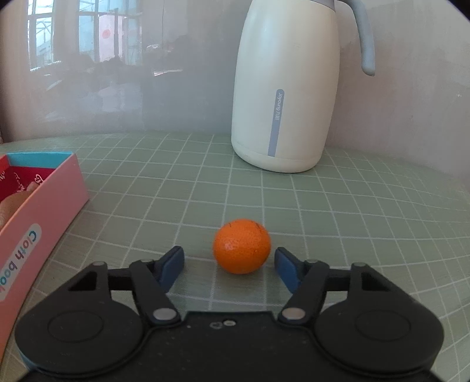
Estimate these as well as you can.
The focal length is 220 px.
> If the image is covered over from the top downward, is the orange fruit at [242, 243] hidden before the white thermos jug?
no
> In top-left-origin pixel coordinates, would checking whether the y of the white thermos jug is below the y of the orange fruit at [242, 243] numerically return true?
yes
